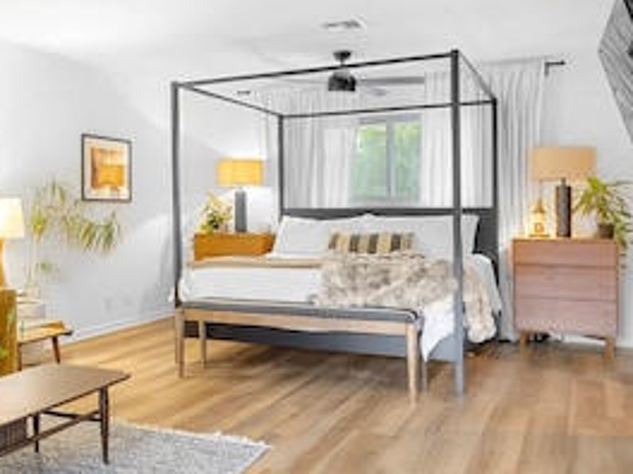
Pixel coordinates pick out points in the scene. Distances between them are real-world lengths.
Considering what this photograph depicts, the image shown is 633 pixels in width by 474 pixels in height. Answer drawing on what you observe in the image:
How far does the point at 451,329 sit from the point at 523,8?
2.09m

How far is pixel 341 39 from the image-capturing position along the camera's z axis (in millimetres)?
5608

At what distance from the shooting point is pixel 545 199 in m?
6.49

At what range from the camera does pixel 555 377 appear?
5.10 m

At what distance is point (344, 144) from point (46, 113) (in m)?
2.93

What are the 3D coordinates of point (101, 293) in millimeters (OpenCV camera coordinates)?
(-1916, 499, 6312)

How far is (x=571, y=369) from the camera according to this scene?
5.33 meters

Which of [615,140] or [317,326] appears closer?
[317,326]

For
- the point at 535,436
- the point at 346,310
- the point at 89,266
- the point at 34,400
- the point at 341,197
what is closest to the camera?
the point at 34,400

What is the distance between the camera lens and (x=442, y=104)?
6.52m

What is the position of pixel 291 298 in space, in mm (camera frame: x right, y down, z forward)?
(-195, 405, 4968)

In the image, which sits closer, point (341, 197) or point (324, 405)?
point (324, 405)

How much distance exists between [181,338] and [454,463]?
6.97ft

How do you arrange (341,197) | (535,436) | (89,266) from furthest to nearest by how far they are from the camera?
(341,197)
(89,266)
(535,436)

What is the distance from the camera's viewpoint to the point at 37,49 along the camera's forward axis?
5472mm

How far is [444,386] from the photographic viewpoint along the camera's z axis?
4.78 meters

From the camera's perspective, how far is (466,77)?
22.3 ft

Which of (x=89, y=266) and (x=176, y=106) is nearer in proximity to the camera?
(x=176, y=106)

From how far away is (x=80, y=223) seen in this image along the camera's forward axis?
19.3 ft

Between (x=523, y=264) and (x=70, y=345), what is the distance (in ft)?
11.8

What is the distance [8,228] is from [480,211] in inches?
154

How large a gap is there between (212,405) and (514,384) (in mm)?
1931

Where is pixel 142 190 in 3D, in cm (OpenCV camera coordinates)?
(-170, -46, 694)
